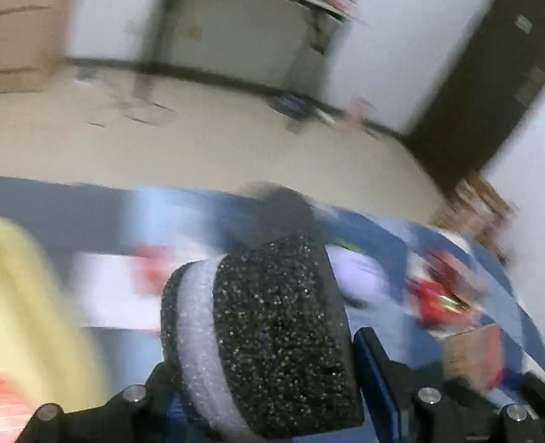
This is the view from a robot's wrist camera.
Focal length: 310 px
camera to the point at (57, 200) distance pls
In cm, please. 25.3 centimeters.
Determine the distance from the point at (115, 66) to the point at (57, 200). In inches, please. 65.9 inches.
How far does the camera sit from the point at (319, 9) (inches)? 46.9 inches.
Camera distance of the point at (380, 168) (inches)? 68.3 inches.
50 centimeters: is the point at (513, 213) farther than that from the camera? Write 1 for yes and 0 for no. 1
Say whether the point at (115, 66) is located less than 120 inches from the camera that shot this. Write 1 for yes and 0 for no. 1
